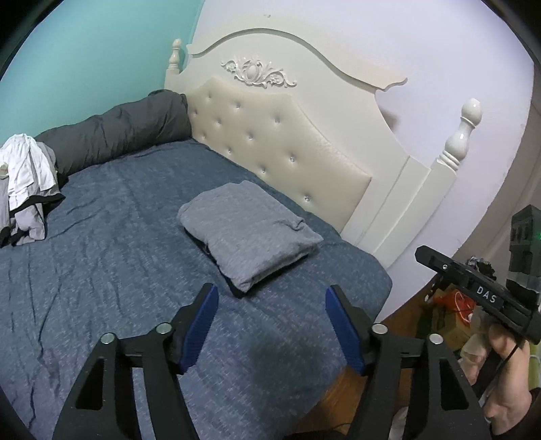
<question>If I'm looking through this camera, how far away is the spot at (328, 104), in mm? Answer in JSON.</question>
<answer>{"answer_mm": 522}</answer>
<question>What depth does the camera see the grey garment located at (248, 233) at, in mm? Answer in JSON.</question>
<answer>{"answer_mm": 441}</answer>
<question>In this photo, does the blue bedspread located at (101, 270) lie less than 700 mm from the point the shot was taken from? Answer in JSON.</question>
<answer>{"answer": true}</answer>
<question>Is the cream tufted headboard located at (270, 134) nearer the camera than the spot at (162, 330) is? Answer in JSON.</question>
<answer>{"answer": false}</answer>
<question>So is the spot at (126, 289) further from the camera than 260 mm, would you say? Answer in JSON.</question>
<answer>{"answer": true}</answer>
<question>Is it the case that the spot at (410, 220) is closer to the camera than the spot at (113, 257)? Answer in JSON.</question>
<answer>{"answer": false}</answer>
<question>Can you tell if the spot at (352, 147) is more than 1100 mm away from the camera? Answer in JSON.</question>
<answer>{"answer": false}</answer>
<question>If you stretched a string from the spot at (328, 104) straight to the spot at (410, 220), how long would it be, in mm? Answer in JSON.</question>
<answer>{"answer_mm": 412}</answer>
